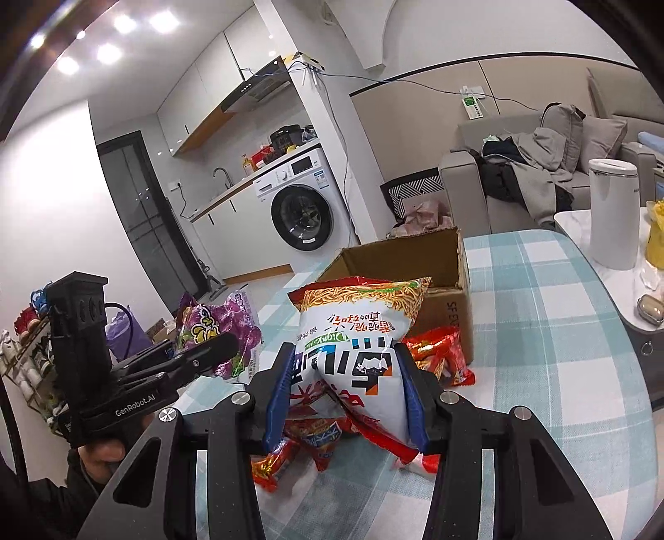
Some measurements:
1. How far back from the lens is the surface at <279, 153>?
It's about 187.2 cm away.
2. Give me the depth of the white bag @ <367, 374>.
The camera is 9.6 cm from the white bag @ <367, 374>.
3. is the purple bag @ <223, 323> behind the box @ <447, 308> depth-wise
Answer yes or no.
No
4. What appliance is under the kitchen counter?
A front-loading washing machine is under the counter.
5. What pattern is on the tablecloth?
The tablecloth has a checked pattern.
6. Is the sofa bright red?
No, the sofa is grey.
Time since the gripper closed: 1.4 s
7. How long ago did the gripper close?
The gripper closed 1.4 s ago.
